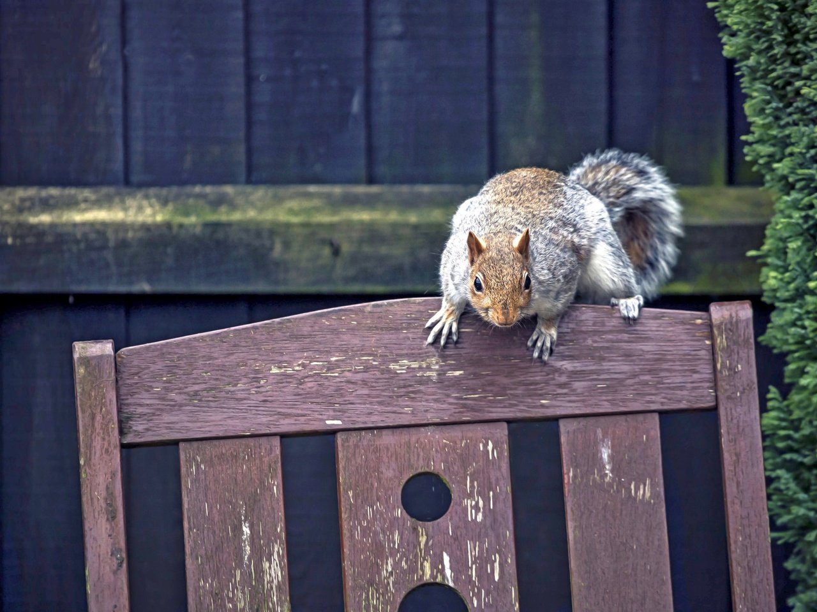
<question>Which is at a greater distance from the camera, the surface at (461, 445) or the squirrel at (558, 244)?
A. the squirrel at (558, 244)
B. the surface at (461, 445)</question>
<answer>A. the squirrel at (558, 244)</answer>
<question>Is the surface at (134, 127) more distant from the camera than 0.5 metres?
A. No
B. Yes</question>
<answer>B. Yes</answer>
